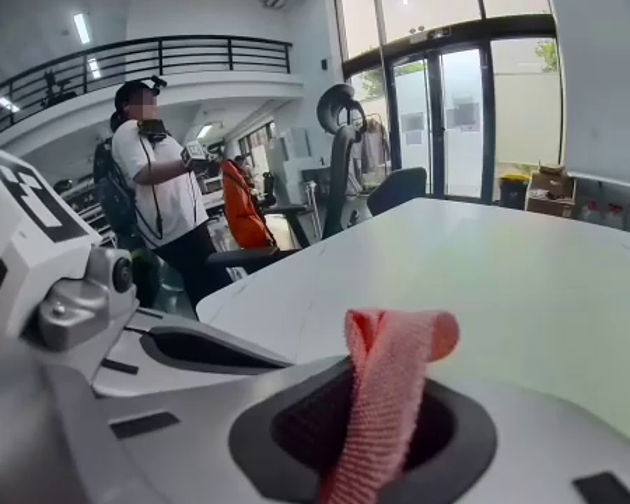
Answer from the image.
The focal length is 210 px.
> Which is further into the scene, point (303, 128) or point (347, 282)? Reply in plain English.
Between point (303, 128) and point (347, 282), the one lying at greater depth is point (303, 128).
> Which is further into the scene, point (345, 290) or point (290, 224)? Reply in plain English.
Between point (345, 290) and point (290, 224), the one lying at greater depth is point (290, 224).
> Which is further into the scene, point (514, 200) or point (392, 119)? Reply in plain English.
Between point (514, 200) and point (392, 119), the one lying at greater depth is point (392, 119).
> Let me check the distance from point (347, 282) to point (303, 128). Reply in plain English.
The real-world distance between point (347, 282) and point (303, 128) is approximately 4.89 m.
> What's the range from the camera to point (413, 66)? Reply in plain English.
Seen from the camera, point (413, 66) lies at a depth of 2.38 m.
